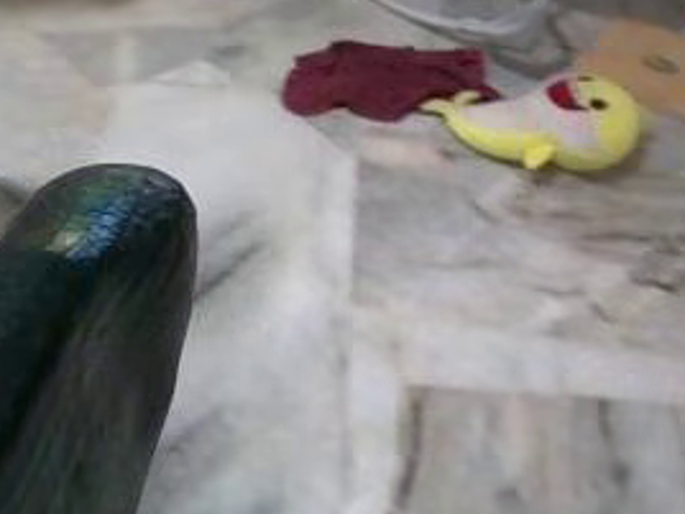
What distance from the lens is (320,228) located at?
1.182 m

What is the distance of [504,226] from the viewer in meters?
1.210

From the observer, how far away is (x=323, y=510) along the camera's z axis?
0.944 m

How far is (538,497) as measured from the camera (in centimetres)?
96.7

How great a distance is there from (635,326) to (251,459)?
1.448 feet

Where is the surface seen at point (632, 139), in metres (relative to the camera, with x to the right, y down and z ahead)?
(0.367, -0.148, 1.266)

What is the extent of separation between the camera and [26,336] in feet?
0.230

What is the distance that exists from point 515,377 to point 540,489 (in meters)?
0.128

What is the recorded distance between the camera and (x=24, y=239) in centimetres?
8.6

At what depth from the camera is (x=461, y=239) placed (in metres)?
1.190

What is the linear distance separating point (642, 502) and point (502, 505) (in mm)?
136

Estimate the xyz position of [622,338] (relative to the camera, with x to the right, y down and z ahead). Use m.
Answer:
(0.303, 0.088, 1.104)

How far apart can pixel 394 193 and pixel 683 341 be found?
373 millimetres

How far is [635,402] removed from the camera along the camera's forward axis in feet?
3.435

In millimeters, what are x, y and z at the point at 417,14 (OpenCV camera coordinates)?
(112, -356, 1484)

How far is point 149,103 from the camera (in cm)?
131.1

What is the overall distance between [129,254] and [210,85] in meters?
1.287
